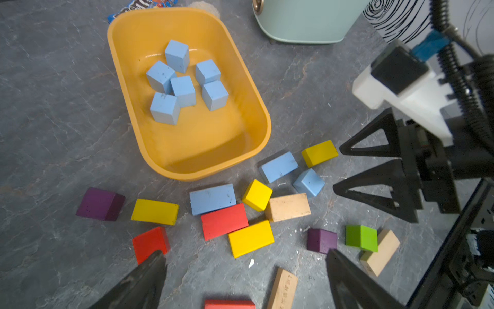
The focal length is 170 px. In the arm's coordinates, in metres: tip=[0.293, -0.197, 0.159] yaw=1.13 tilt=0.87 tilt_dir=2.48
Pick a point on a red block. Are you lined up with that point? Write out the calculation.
Red block: at (225, 220)
Spot straight below the gripper: (217, 238)
Error right in the image ~ 0.009 m
Error up in the image ~ 0.021 m
Image right, in the arm's axes = (cos(yaw), sin(yaw)) = (cos(1.13), sin(1.13)) = (0.427, 0.904)
Image up, in the arm's axes = (-sin(yaw), cos(yaw)) = (-0.904, 0.427)
Move = error right * image right + error up * image up = 0.009 * (0.427, 0.904) + 0.021 * (-0.904, 0.427) = (-0.015, 0.017) m
New position = tip + move = (0.293, -0.197) + (-0.015, 0.017) = (0.278, -0.180) m
Distance to move = sqrt((-0.015)**2 + 0.017**2) = 0.023 m
Lined up (within 0.02 m)? 0.023 >= 0.02, so no
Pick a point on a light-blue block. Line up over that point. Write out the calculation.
Light-blue block: at (210, 200)
Spot straight below the gripper: (217, 238)
Error right in the image ~ -0.013 m
Error up in the image ~ 0.045 m
Image right, in the arm's axes = (cos(yaw), sin(yaw)) = (cos(1.13), sin(1.13)) = (0.427, 0.904)
Image up, in the arm's axes = (-sin(yaw), cos(yaw)) = (-0.904, 0.427)
Move = error right * image right + error up * image up = -0.013 * (0.427, 0.904) + 0.045 * (-0.904, 0.427) = (-0.046, 0.007) m
New position = tip + move = (0.293, -0.197) + (-0.046, 0.007) = (0.247, -0.190) m
Distance to move = sqrt((-0.046)**2 + 0.007**2) = 0.047 m
Lined up already (within 0.02 m)? 0.047 >= 0.02, so no
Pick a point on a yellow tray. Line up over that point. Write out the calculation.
Yellow tray: at (187, 150)
Spot straight below the gripper: (217, 238)
Error right in the image ~ -0.050 m
Error up in the image ~ 0.113 m
Image right, in the arm's axes = (cos(yaw), sin(yaw)) = (cos(1.13), sin(1.13)) = (0.427, 0.904)
Image up, in the arm's axes = (-sin(yaw), cos(yaw)) = (-0.904, 0.427)
Move = error right * image right + error up * image up = -0.050 * (0.427, 0.904) + 0.113 * (-0.904, 0.427) = (-0.124, 0.003) m
New position = tip + move = (0.293, -0.197) + (-0.124, 0.003) = (0.169, -0.194) m
Distance to move = sqrt((-0.124)**2 + 0.003**2) = 0.124 m
Lined up already (within 0.02 m)? 0.124 >= 0.02, so no
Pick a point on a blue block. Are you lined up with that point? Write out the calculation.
Blue block: at (283, 164)
Spot straight below the gripper: (217, 238)
Error right in the image ~ 0.100 m
Error up in the image ~ 0.100 m
Image right, in the arm's axes = (cos(yaw), sin(yaw)) = (cos(1.13), sin(1.13)) = (0.427, 0.904)
Image up, in the arm's axes = (-sin(yaw), cos(yaw)) = (-0.904, 0.427)
Move = error right * image right + error up * image up = 0.100 * (0.427, 0.904) + 0.100 * (-0.904, 0.427) = (-0.048, 0.133) m
New position = tip + move = (0.293, -0.197) + (-0.048, 0.133) = (0.245, -0.064) m
Distance to move = sqrt((-0.048)**2 + 0.133**2) = 0.141 m
Lined up (within 0.02 m)? 0.141 >= 0.02, so no
